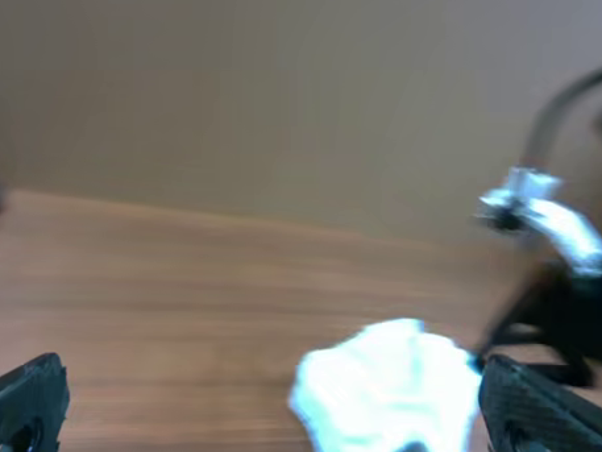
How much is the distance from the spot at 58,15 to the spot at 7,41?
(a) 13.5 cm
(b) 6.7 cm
b
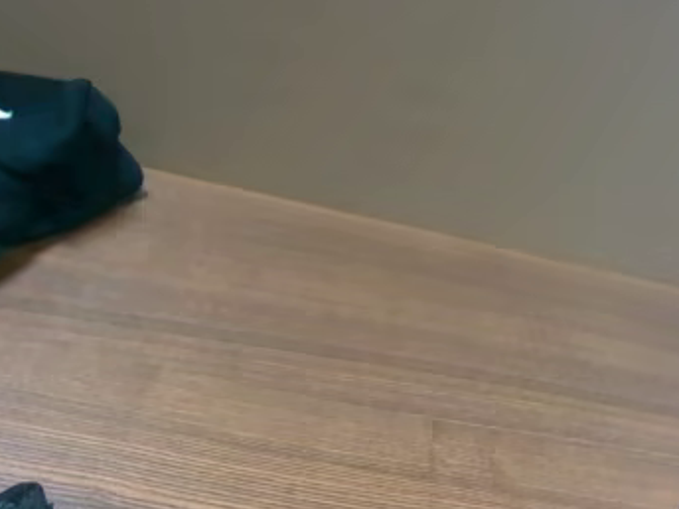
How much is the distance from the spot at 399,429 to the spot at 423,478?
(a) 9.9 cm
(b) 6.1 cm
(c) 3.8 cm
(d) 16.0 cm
c
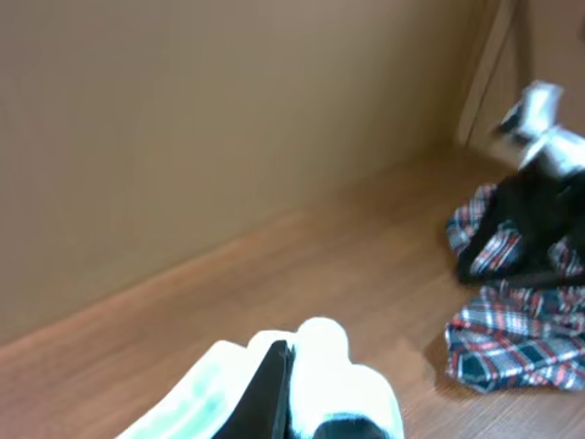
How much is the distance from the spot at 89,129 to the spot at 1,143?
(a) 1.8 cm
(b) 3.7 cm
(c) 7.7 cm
c
